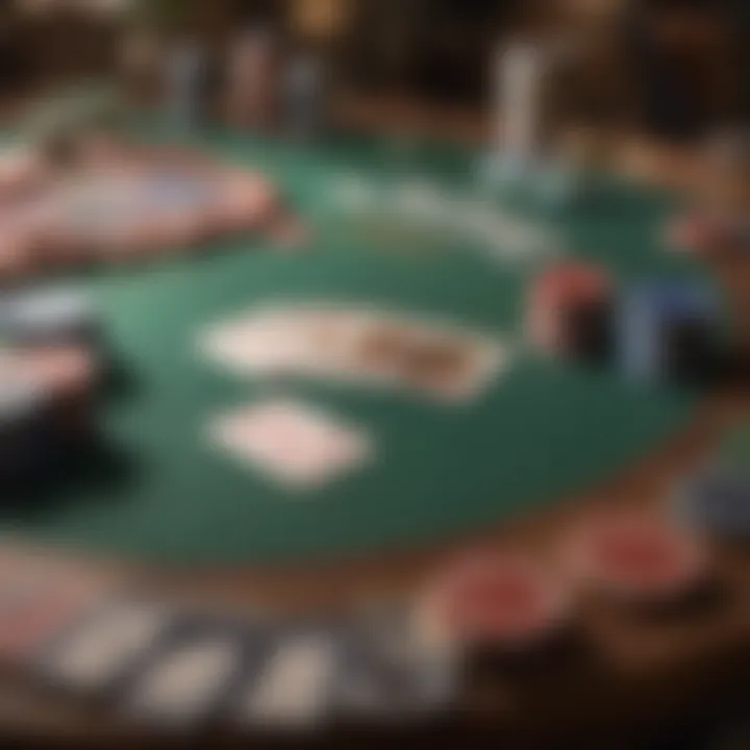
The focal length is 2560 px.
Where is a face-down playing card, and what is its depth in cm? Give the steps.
Location: (291, 443)
Endpoints: (209, 428), (370, 455)
Size in the image = √((370 - 209)² + (455 - 428)²) = 163 px
True size ≈ 7.9 cm
Distance from the camera = focal length · true size / size in the image = 2560 · 7.9 / 163 = 124.1 cm
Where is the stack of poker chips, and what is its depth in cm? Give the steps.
Location: (668, 330)
Endpoints: (651, 380), (683, 279)
Size in the image = √((683 - 651)² + (380 - 279)²) = 106 px
True size ≈ 5.5 cm
Distance from the camera = focal length · true size / size in the image = 2560 · 5.5 / 106 = 132.8 cm
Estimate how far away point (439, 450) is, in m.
1.24
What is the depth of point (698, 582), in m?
1.13
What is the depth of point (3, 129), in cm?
173.5
